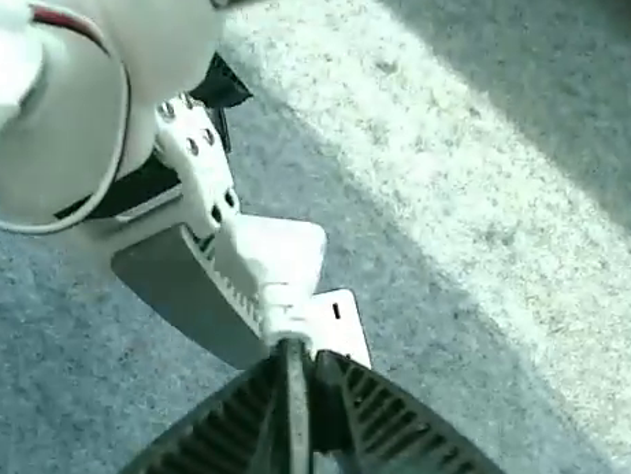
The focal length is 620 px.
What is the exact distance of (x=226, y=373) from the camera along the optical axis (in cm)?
26.0

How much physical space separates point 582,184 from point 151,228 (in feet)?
0.746

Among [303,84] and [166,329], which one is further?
[303,84]

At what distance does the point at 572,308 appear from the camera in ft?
0.916

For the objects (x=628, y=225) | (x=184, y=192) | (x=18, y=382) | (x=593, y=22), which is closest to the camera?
(x=184, y=192)

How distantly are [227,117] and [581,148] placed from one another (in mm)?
180

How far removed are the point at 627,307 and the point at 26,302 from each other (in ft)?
0.874

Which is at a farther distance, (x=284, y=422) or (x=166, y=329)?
(x=166, y=329)

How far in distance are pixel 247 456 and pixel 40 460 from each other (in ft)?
0.603

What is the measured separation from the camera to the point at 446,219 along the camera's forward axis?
0.954 ft

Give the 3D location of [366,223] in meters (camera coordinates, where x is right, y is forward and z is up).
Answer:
(0.024, 0.287, 0.006)

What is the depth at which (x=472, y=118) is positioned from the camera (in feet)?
1.025

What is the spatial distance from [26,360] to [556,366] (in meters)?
0.223

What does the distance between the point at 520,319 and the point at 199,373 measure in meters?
0.144

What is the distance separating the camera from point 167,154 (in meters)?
0.155

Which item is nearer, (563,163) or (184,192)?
(184,192)

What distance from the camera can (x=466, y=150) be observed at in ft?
1.003

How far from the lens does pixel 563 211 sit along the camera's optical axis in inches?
11.70

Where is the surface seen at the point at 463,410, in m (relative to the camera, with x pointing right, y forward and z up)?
(0.063, 0.259, -0.074)

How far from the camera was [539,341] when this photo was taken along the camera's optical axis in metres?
0.272

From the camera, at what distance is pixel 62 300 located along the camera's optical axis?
268mm

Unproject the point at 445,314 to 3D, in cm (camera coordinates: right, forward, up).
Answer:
(5.8, 27.4, -3.5)

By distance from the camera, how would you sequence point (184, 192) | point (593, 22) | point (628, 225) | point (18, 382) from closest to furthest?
point (184, 192), point (18, 382), point (628, 225), point (593, 22)
